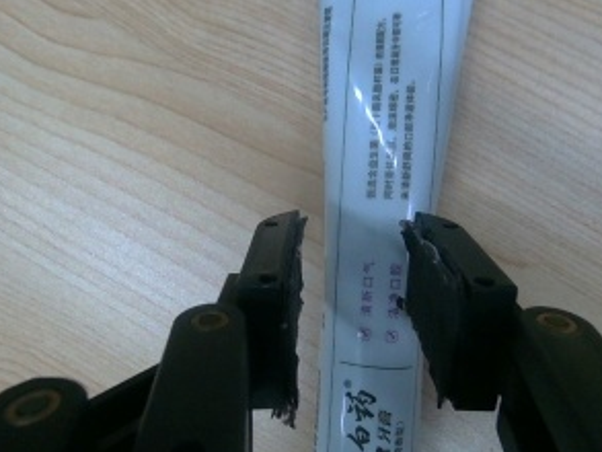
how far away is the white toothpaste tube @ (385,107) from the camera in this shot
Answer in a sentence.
From where the picture was taken, the white toothpaste tube @ (385,107) is about 0.116 m away.
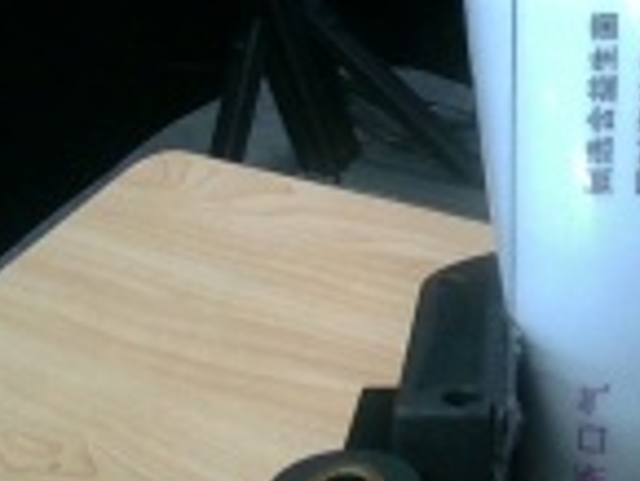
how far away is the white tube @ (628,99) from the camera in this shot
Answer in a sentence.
From where the picture was taken, the white tube @ (628,99) is about 0.075 m away.
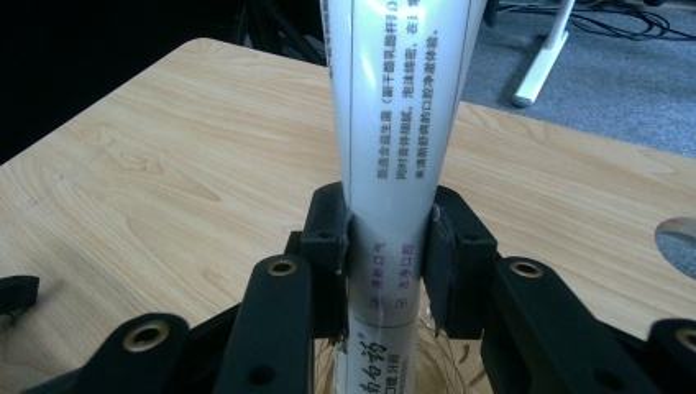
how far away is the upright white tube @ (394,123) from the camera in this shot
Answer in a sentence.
From where the picture was taken, the upright white tube @ (394,123) is about 0.075 m away.
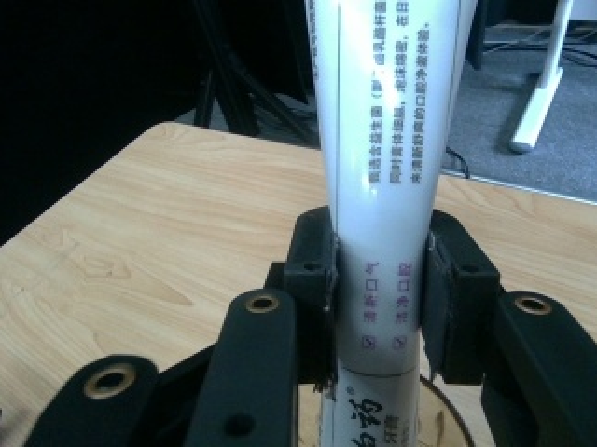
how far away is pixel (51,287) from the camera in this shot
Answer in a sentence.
From where the picture was taken, pixel (51,287) is about 0.363 m away.
